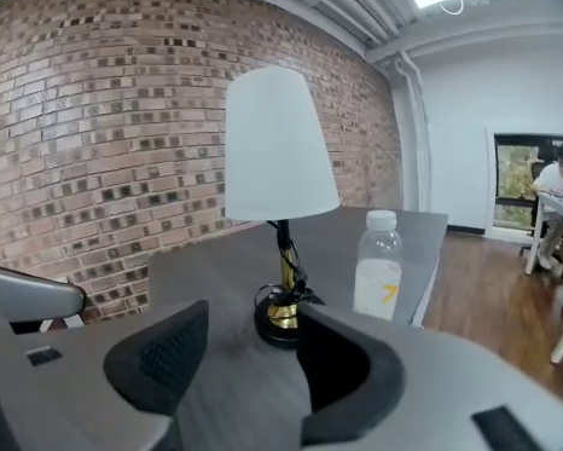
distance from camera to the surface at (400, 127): 234cm.
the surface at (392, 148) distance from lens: 223cm.
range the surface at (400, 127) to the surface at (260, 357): 323cm.
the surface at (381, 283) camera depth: 24cm.
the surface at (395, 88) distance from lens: 216cm.
